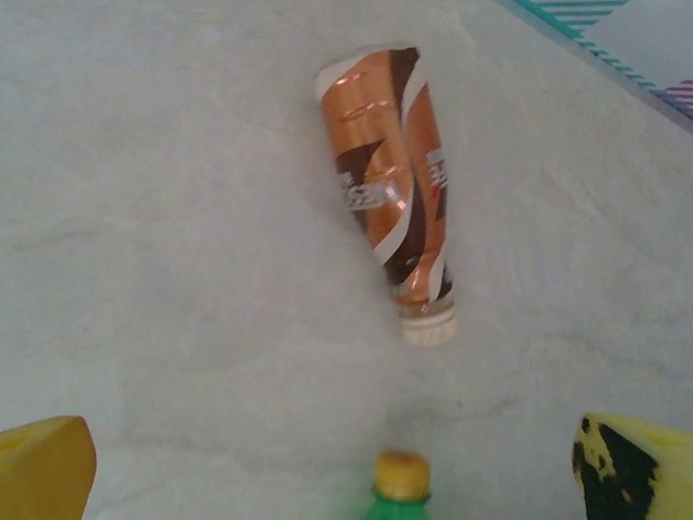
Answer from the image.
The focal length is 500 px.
Operator: When you look at this picture and think about how far things are from the camera, which would you say is nearer, the green bottle at (400, 511) or the spot at (683, 321)?
(1) the green bottle at (400, 511) (2) the spot at (683, 321)
Robot: (1) the green bottle at (400, 511)
Operator: From this vantage point, how far off is the brown-wrapped plastic bottle at (391, 215)?
(1) 14 centimetres (2) 7 centimetres (3) 48 centimetres (4) 26 centimetres
Robot: (4) 26 centimetres
Operator: Is the spot at (546, 506) more in the foreground than the spot at (94, 78)?
(1) Yes (2) No
Robot: (2) No
Operator: Measure how far the green bottle at (400, 511) and the brown-wrapped plastic bottle at (391, 215) are from each other.
(1) 16 centimetres (2) 5 centimetres (3) 10 centimetres (4) 7 centimetres
Robot: (1) 16 centimetres
Operator: Which has the larger depth value, the spot at (468, 84) or the spot at (385, 258)?
(1) the spot at (385, 258) (2) the spot at (468, 84)
Robot: (2) the spot at (468, 84)
Operator: Estimate how far from the lens the spot at (298, 125) is.
(1) 29 centimetres (2) 20 centimetres (3) 42 centimetres
Robot: (1) 29 centimetres
Operator: What is the distance between the camera and the spot at (473, 288)?
(1) 61 centimetres (2) 114 centimetres (3) 33 centimetres (4) 214 centimetres
Robot: (3) 33 centimetres
